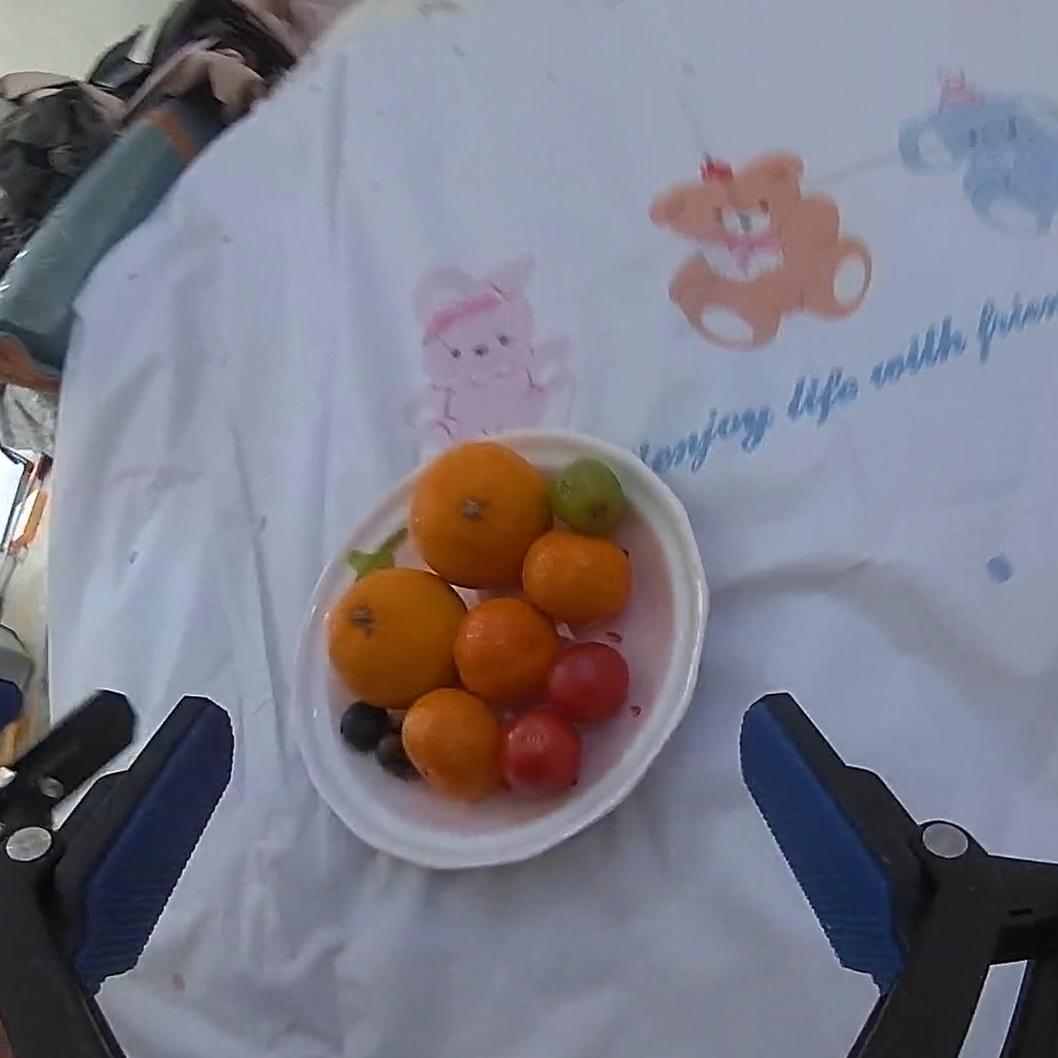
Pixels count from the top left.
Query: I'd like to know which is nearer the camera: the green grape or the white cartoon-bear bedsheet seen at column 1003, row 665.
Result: The white cartoon-bear bedsheet.
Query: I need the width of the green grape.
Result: About 31 millimetres.
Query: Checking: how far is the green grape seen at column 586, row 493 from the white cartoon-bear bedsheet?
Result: About 174 millimetres.
